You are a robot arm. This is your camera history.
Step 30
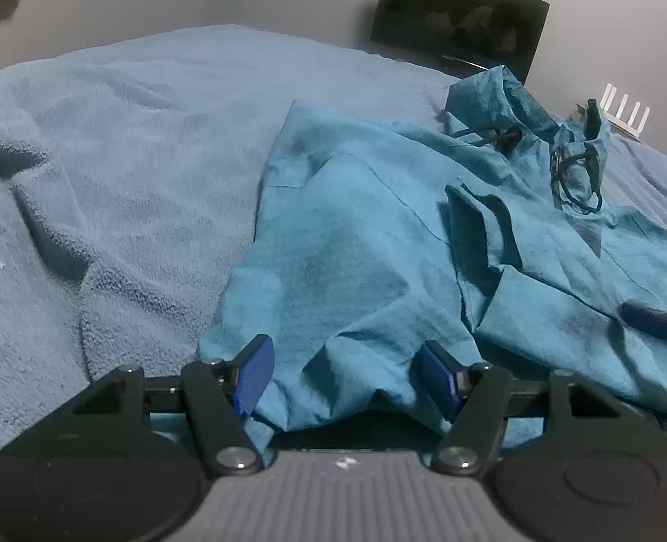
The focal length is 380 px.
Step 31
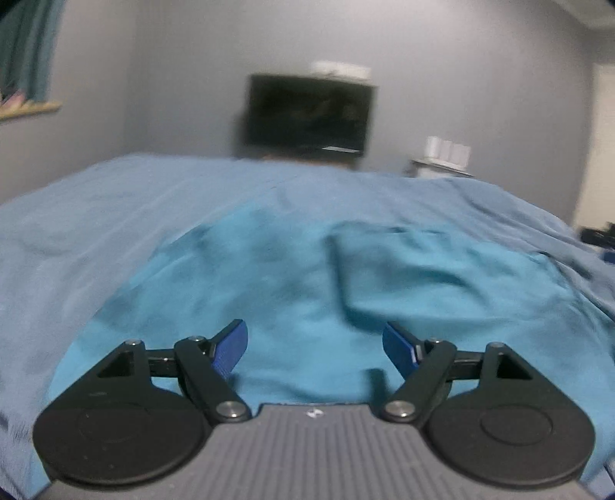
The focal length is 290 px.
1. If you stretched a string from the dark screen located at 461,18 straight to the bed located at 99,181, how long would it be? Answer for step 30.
180 cm
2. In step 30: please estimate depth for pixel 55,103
25 cm
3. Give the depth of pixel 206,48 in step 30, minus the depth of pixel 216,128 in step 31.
-118 cm
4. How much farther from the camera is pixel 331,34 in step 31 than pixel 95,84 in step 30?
123 cm
